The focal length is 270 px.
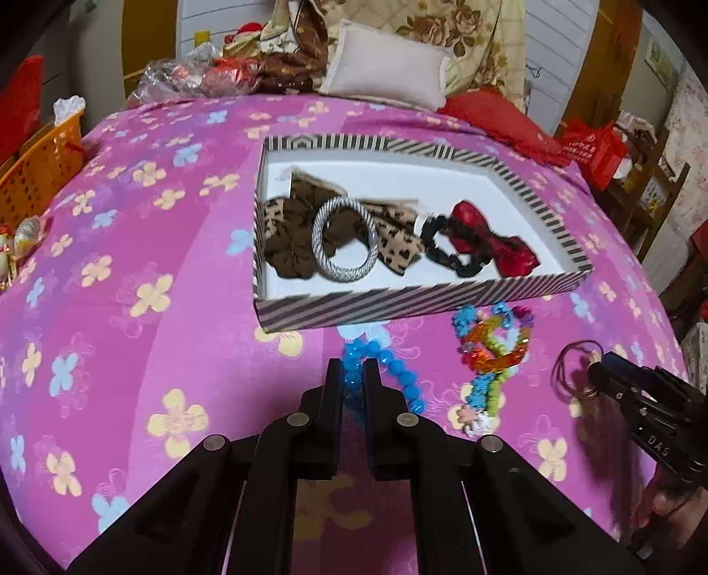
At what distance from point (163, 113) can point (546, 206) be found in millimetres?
799

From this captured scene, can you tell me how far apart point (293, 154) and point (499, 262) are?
24.8cm

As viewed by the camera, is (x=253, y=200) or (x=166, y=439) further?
(x=253, y=200)

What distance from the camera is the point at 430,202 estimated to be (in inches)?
10.79

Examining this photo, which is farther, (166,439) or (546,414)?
(546,414)

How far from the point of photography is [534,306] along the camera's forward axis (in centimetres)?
21.1

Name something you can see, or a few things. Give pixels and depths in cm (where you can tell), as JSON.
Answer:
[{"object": "black frilly band", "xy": [447, 248]}, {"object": "brown scrunchie", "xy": [287, 248], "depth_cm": 18.2}, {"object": "silver sparkly bangle", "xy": [344, 238]}, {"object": "blue bead bracelet", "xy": [398, 375]}, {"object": "spotted bow", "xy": [398, 243], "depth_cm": 19.5}, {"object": "pink flowered bedspread", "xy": [133, 266], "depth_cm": 17.2}]

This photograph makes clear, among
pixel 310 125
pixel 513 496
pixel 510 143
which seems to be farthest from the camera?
pixel 510 143

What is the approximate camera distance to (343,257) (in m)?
0.205

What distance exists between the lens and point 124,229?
0.194 m

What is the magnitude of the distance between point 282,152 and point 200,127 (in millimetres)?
247

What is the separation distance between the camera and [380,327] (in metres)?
0.175

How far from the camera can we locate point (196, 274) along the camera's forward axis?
0.178 meters

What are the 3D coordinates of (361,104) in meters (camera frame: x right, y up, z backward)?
(0.016, 0.416, -0.480)

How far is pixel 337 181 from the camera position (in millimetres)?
271

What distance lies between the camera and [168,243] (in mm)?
192

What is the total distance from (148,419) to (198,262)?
0.122m

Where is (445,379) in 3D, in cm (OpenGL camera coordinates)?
(5.7, -5.2, -15.9)
